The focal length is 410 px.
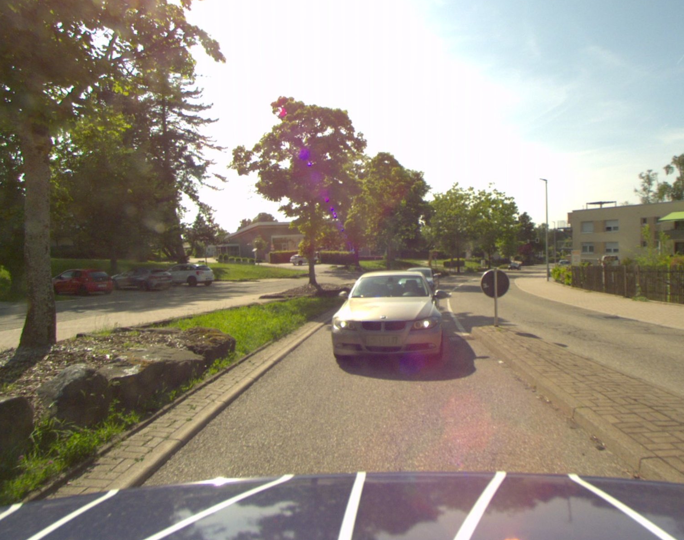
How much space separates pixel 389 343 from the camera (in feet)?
21.8

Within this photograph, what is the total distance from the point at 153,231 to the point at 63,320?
1483cm

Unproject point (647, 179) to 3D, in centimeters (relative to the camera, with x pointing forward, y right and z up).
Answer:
(6551, 5061, 1489)

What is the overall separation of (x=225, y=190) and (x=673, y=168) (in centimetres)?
6777

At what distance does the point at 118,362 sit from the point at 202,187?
40.3 meters

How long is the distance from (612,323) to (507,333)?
13.3 feet

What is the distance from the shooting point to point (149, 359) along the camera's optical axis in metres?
5.80

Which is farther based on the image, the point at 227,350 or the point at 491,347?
the point at 491,347

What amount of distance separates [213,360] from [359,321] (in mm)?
2386

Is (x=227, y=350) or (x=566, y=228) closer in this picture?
(x=227, y=350)

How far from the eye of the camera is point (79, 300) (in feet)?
71.3

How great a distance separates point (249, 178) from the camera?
1801cm

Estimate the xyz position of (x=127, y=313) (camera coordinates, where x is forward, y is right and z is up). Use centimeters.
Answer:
(1673, -839, -170)

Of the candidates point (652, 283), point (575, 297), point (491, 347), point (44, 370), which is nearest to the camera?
point (44, 370)

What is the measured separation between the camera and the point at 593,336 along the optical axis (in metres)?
8.50

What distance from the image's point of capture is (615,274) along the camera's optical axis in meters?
16.2

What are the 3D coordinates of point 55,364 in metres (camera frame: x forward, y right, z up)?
(5.16, -3.43, -1.14)

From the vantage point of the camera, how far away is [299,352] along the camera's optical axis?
8.21m

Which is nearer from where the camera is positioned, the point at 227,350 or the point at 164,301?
the point at 227,350

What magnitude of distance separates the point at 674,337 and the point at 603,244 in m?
54.2

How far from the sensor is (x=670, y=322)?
9.88 meters

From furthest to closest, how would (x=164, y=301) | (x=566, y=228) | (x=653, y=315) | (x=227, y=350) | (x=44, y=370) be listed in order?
(x=566, y=228) → (x=164, y=301) → (x=653, y=315) → (x=227, y=350) → (x=44, y=370)

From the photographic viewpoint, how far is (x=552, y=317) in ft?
38.5
